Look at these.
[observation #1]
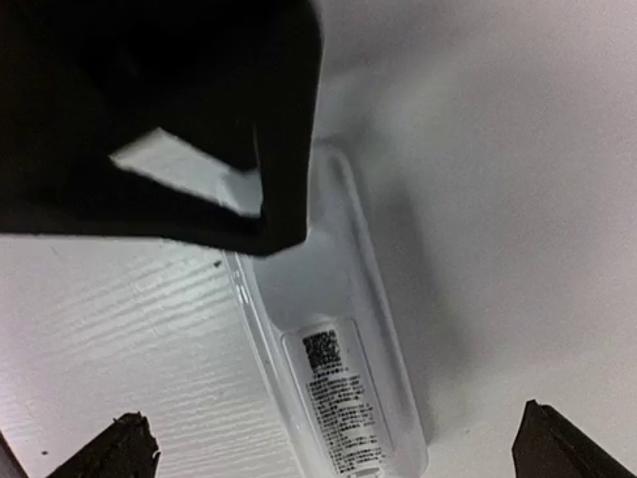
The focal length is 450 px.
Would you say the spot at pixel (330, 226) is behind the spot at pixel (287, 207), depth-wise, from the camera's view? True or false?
true
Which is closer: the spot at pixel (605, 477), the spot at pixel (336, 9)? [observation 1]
spot at pixel (605, 477)
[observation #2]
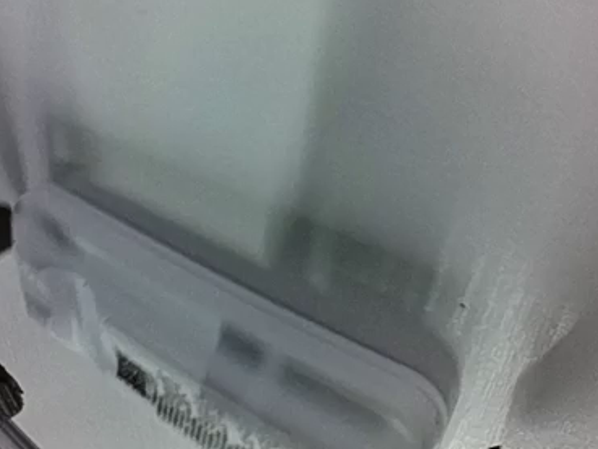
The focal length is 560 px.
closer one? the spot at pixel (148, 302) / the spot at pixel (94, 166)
spot at pixel (148, 302)
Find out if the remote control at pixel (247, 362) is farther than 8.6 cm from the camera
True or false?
true
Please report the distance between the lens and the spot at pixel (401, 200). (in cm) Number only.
9.7
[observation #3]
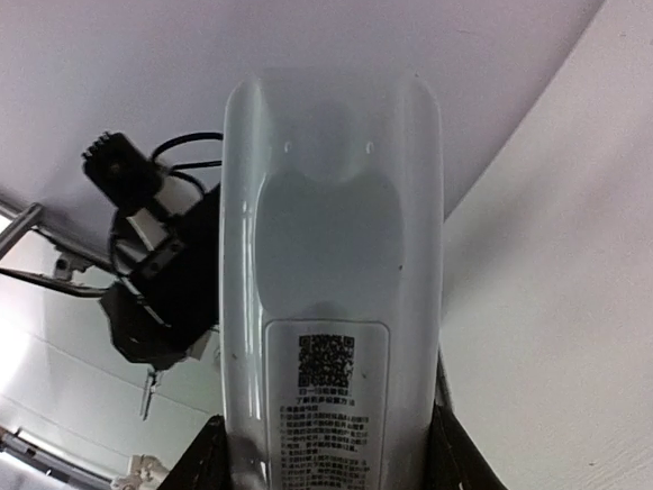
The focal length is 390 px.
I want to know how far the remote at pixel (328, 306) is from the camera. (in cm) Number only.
7.5
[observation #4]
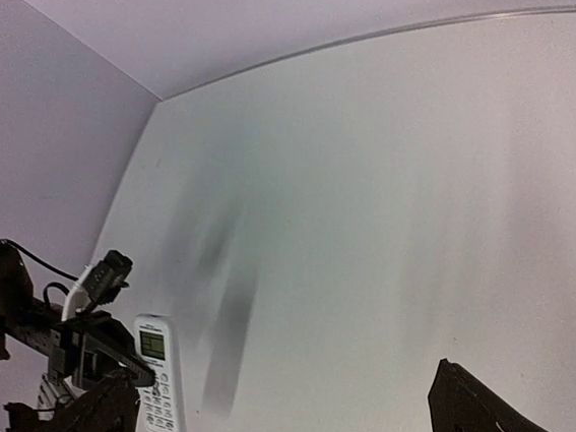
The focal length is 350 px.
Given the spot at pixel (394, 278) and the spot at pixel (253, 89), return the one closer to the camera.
spot at pixel (394, 278)
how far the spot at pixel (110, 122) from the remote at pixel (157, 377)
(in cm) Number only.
68.9
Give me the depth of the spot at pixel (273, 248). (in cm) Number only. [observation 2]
11.9
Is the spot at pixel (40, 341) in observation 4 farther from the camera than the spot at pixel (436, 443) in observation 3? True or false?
true
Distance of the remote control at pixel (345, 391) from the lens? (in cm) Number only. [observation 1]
14.6
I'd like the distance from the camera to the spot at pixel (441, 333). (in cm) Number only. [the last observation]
26.5
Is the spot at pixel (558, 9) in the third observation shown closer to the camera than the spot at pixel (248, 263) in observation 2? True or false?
false
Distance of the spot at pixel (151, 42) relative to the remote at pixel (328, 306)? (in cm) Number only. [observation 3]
61.4
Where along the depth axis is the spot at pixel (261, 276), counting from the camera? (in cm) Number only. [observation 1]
14.4
